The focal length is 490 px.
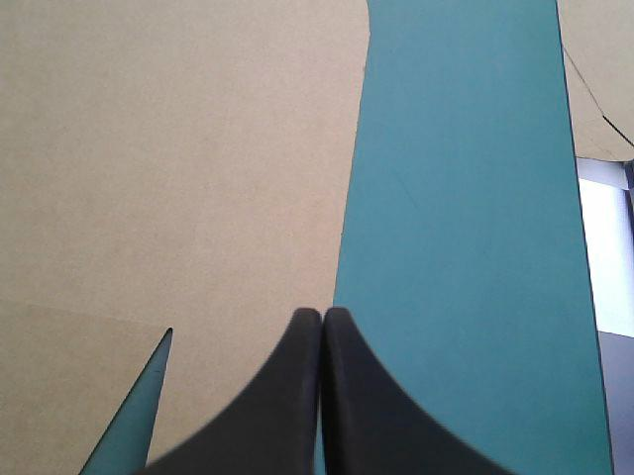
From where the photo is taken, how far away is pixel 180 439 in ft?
0.926

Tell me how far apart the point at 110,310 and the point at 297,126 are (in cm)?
18.6

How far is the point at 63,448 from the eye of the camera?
0.874ft

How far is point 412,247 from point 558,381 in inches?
5.66

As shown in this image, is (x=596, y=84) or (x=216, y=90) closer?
(x=216, y=90)

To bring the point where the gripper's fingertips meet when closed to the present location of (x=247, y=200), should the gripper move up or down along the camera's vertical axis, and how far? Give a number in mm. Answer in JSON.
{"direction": "up", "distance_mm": 42}

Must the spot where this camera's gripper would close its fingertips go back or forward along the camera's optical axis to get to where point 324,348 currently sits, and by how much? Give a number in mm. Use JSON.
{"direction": "back", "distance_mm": 24}

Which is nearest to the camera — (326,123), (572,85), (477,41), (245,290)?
(245,290)

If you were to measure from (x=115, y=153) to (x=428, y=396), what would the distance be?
26.8 centimetres

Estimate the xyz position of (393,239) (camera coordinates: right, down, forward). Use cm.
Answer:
(5.9, 1.9, 36.8)

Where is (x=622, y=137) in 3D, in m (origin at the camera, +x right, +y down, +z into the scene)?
(0.436, -0.110, 0.702)

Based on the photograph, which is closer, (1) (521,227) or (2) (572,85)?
(1) (521,227)

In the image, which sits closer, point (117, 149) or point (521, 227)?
point (117, 149)

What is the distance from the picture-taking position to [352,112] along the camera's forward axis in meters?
0.397

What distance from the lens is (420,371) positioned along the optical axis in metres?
0.338

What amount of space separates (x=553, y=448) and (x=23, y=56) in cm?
45.7

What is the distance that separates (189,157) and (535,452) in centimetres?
31.5

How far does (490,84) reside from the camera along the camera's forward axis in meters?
0.449

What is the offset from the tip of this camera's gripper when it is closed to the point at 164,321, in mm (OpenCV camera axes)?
(-94, 34, 181)

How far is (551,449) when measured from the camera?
1.127 feet

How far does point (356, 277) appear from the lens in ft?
1.148

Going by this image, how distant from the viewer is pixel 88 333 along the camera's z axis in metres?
0.290

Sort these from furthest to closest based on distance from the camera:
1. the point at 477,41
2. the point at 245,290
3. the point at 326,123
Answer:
the point at 477,41 > the point at 326,123 > the point at 245,290

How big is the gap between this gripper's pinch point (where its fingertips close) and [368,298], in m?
0.229

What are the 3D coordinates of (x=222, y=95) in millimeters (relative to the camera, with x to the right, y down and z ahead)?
(-71, -90, 371)

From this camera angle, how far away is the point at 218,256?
326mm

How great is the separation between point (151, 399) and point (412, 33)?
0.364m
